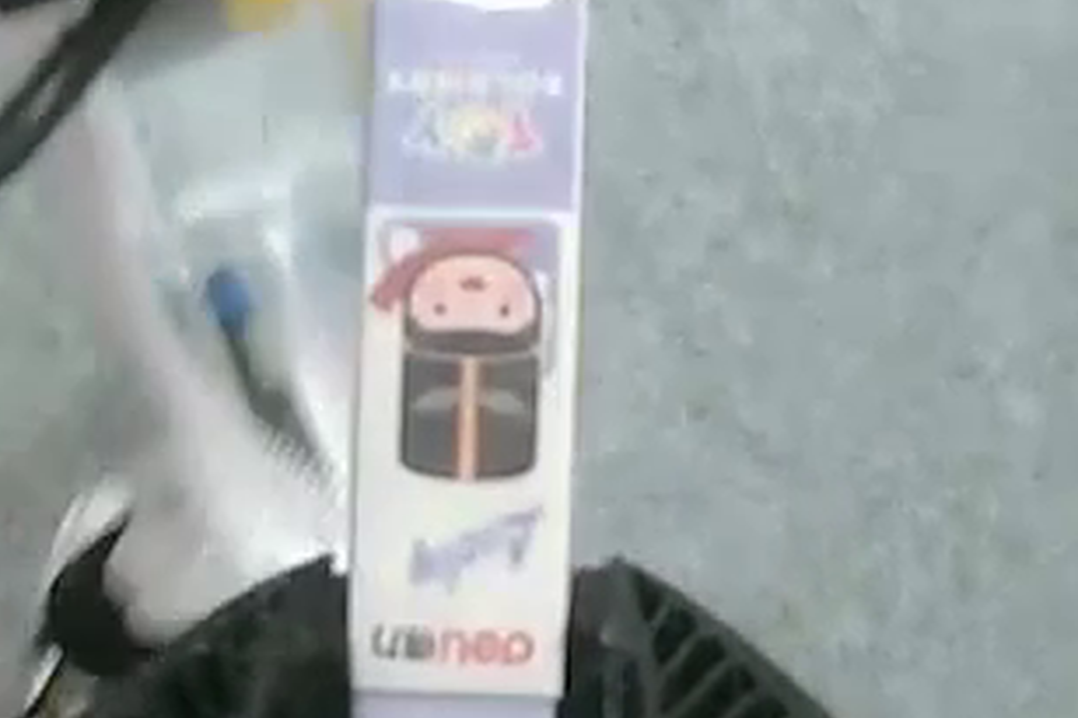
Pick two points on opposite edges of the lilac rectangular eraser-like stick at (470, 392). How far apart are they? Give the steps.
Actual size ≈ 1.7 cm
Edge pixels: (360, 388), (577, 396)
Size in pixels = √((577 − 360)² + (396 − 388)²) = 217 px
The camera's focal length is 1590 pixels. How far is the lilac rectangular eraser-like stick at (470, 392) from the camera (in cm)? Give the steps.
Distance from the camera = focal length × actual size / size in pixels = 1590 × 1.7 / 217 = 12.5 cm
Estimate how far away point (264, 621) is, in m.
0.122
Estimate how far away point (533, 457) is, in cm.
12.6
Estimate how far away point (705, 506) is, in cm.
41.6
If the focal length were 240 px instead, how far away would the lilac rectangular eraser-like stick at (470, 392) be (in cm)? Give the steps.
Distance from the camera = focal length × actual size / size in pixels = 240 × 1.7 / 217 = 1.9 cm
